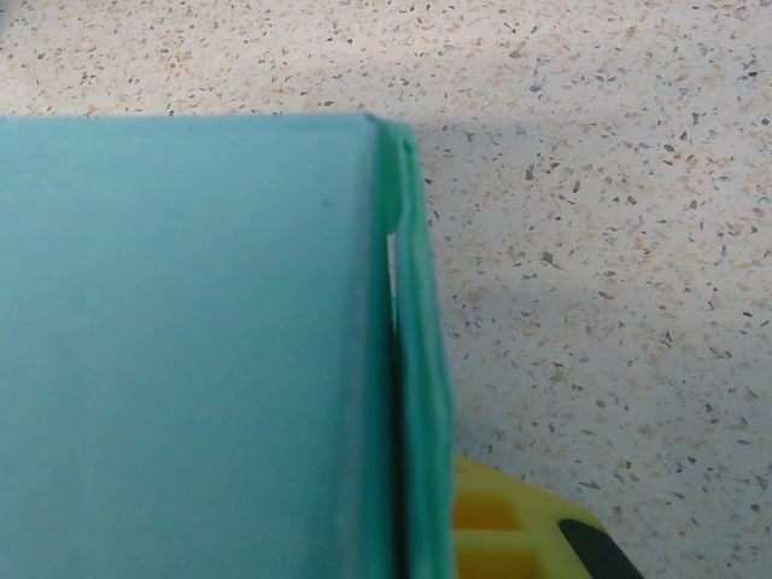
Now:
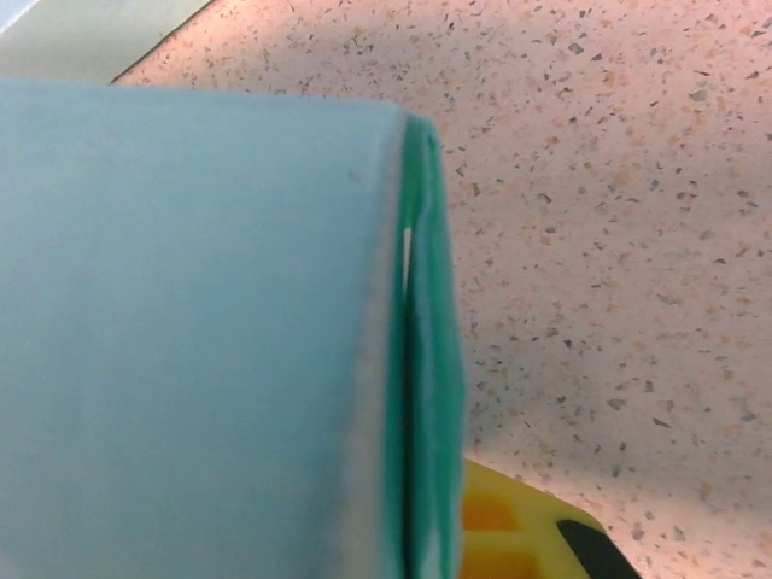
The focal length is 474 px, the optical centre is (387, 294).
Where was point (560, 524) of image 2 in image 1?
on the gripper
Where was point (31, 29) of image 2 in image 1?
out of view
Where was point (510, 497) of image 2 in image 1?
on the gripper
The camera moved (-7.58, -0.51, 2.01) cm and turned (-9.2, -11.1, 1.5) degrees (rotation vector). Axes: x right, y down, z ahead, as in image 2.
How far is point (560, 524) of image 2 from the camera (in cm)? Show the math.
Match in image 1: it moves with the camera, so can't triangulate
Depth ~ 6.2 cm
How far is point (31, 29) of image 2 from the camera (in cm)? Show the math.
Match in image 1: out of view, so can't triangulate
Depth ~ 18.6 cm
